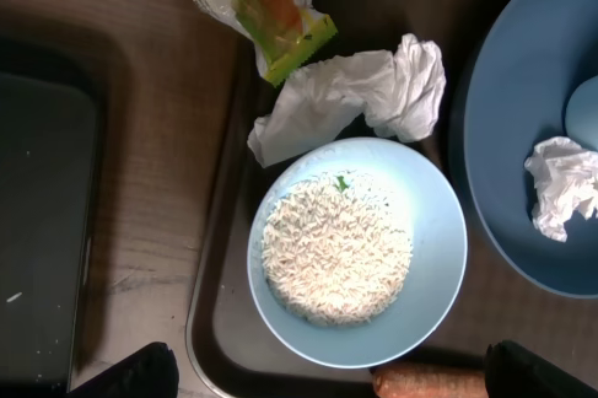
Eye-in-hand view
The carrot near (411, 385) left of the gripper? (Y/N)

N.

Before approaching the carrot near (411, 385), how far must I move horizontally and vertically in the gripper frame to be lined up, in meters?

It's 0.052 meters right and 0.128 meters down.

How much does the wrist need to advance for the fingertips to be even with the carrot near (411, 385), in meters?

0.107 meters or so.

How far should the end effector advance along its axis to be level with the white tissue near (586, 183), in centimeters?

Something like 16.7 centimeters.

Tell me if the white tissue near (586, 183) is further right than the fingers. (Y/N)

Y.

